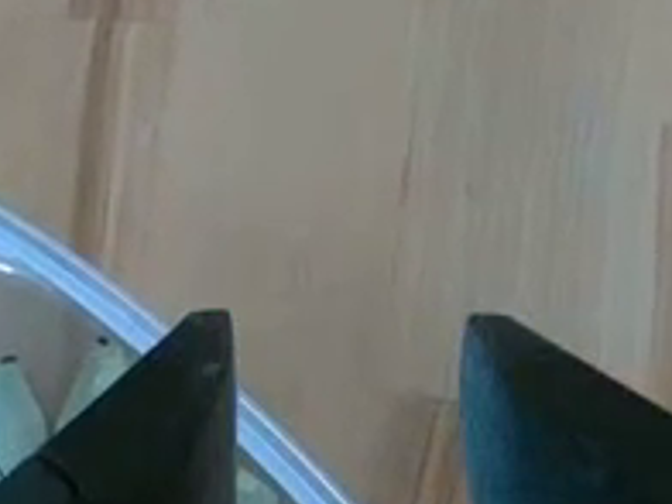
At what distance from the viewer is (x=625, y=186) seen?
18.6 cm

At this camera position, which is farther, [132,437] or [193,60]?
[193,60]

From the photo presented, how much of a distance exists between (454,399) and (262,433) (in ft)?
0.162

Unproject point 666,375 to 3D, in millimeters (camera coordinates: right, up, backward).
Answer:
(52, -19, -182)

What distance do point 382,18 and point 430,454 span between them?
0.076m

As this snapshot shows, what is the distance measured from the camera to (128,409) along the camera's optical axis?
0.271 feet

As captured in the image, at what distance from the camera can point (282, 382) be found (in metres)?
0.193

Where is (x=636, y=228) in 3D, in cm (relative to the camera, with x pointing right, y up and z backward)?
(4.8, 0.4, -18.5)

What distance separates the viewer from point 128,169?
0.204 m

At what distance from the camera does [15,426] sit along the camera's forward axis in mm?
183

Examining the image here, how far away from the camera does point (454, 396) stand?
0.187 meters

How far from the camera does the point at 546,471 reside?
0.085 metres

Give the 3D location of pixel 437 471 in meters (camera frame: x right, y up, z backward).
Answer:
(0.016, -0.036, -0.186)

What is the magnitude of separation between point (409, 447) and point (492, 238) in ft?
0.122

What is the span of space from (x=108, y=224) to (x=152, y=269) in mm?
12

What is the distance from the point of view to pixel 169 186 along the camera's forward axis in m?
0.202

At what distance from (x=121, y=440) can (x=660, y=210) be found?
0.129 metres

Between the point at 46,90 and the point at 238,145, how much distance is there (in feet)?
0.134

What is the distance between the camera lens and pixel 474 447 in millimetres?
102

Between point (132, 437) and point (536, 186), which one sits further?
point (536, 186)
